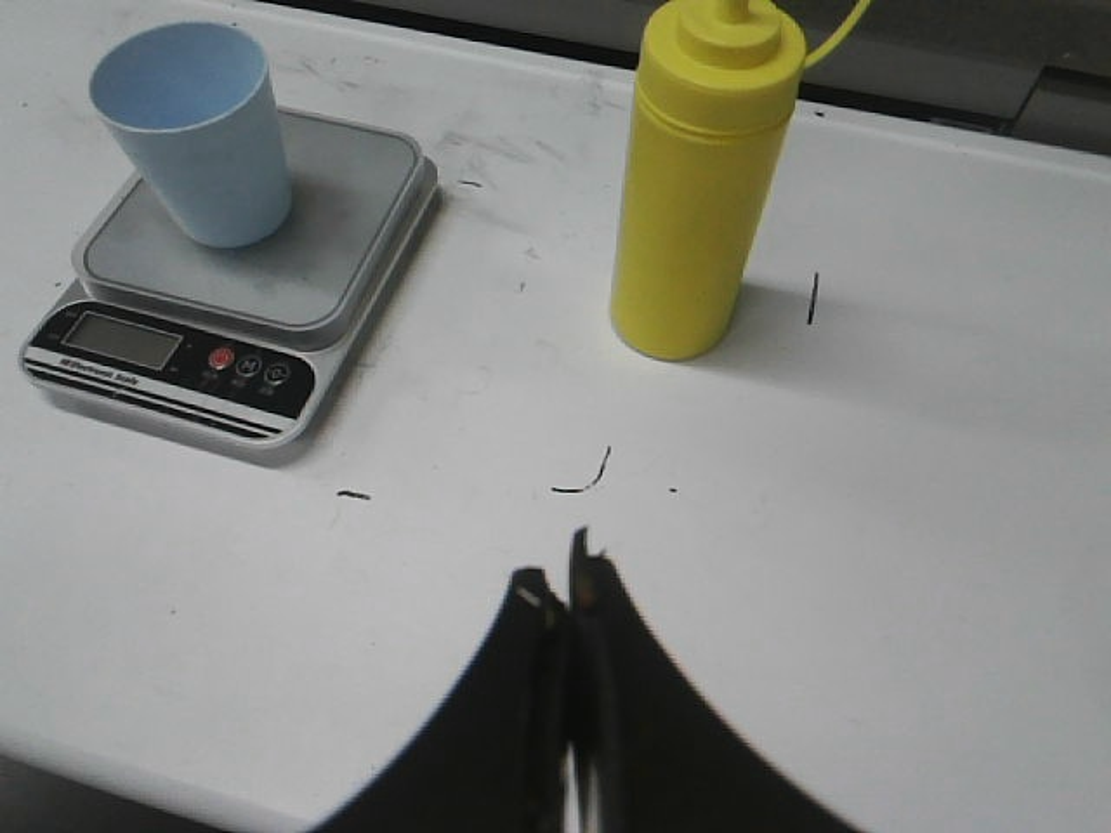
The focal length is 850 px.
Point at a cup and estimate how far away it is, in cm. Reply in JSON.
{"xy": [183, 96], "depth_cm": 40.4}
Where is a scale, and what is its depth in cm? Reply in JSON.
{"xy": [191, 342], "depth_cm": 41.4}
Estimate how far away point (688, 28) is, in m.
0.307
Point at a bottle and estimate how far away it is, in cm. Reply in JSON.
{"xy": [719, 70], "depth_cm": 30.9}
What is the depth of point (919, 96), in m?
0.550
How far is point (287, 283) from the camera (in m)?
0.417
